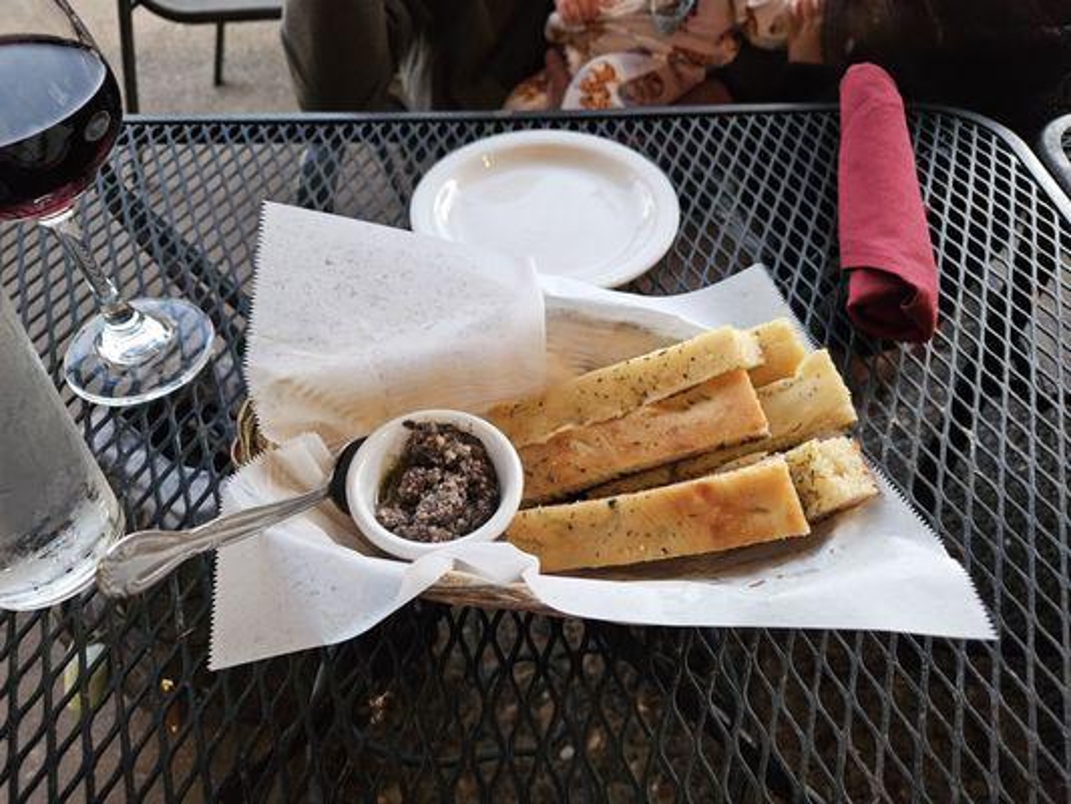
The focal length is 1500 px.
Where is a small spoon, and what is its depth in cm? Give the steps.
Position in the image: (222, 531)
Endpoints: (97, 581), (362, 443)
Span in the image = √((362 − 97)² + (581 − 443)²) = 299 px
True span ≈ 12.6 cm
Distance = focal length × true span / span in the image = 1500 × 12.6 / 299 = 63.2 cm
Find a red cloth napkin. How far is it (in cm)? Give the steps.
Position in the image: (883, 214)
Endpoints: (863, 65), (899, 338)
Span in the image = √((899 − 863)² + (338 − 65)²) = 275 px
True span ≈ 15.4 cm
Distance = focal length × true span / span in the image = 1500 × 15.4 / 275 = 84.0 cm
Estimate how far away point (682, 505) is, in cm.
68.2
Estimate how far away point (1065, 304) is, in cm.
82.9
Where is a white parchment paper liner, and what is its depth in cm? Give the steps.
Position in the image: (700, 591)
Endpoints: (224, 507), (935, 537)
Span in the image = √((935 − 224)² + (537 − 507)²) = 712 px
True span ≈ 30.7 cm
Distance = focal length × true span / span in the image = 1500 × 30.7 / 712 = 64.7 cm
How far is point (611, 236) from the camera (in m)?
0.90
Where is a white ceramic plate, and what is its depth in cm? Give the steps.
Position in the image: (553, 204)
Endpoints: (418, 185), (680, 220)
Span in the image = √((680 − 418)² + (220 − 185)²) = 264 px
True span ≈ 16.2 cm
Distance = focal length × true span / span in the image = 1500 × 16.2 / 264 = 92.0 cm
